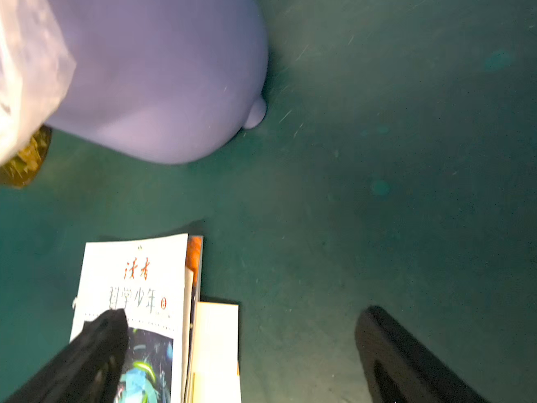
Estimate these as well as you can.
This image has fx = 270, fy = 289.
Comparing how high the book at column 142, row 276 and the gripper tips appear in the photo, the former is higher.
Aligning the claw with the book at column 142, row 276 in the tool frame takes 10.9 centimeters to the left and 14.8 centimeters down.
